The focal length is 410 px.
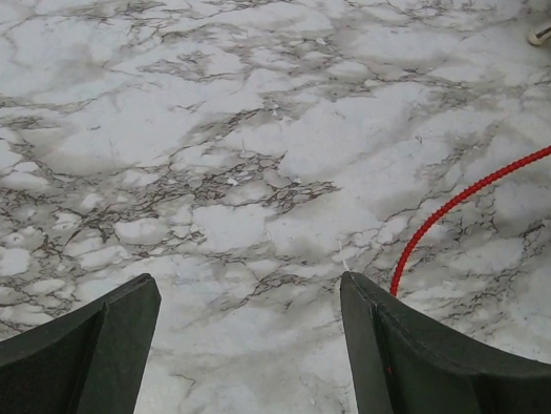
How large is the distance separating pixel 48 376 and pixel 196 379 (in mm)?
208

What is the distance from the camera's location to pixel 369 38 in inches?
18.18

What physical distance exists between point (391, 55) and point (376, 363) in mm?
417

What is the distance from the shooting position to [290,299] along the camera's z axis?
0.30 m

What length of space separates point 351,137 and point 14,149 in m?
0.29

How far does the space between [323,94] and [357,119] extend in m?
0.04

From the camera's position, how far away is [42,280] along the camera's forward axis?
28.1 centimetres

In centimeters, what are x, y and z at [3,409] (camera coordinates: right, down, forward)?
(-4.1, 3.0, 5.9)

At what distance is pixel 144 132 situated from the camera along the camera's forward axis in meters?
0.36

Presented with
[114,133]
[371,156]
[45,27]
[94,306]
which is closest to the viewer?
[94,306]

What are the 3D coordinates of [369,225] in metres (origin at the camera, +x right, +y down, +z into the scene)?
(0.078, 0.015, 0.340)

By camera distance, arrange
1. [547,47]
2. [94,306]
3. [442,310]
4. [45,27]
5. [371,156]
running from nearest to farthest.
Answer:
[94,306], [442,310], [371,156], [45,27], [547,47]

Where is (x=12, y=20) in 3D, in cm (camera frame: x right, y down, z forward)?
(-25.6, -18.1, 40.2)

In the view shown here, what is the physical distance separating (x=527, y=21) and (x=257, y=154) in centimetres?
40.6

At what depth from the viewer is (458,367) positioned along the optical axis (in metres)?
0.06

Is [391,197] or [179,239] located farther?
[391,197]

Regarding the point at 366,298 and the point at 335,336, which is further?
the point at 335,336

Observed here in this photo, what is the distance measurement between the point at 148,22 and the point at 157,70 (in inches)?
2.76

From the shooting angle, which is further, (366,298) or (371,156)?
(371,156)

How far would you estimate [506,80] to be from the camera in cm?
45.8

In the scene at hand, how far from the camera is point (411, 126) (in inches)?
15.84

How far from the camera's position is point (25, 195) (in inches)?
12.25

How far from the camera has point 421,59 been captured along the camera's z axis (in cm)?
45.6
